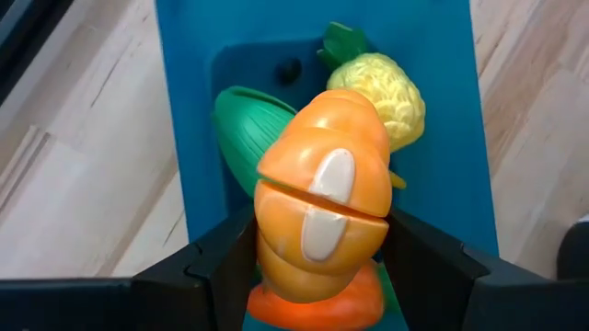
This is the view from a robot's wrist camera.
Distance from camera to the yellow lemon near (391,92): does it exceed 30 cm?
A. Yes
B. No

B. No

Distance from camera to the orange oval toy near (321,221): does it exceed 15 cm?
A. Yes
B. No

B. No

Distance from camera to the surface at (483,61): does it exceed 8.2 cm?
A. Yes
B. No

A. Yes

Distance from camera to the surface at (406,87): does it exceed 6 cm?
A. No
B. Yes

B. Yes

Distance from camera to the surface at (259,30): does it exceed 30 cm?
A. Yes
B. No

B. No

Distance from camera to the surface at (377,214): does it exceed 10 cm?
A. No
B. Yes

A. No

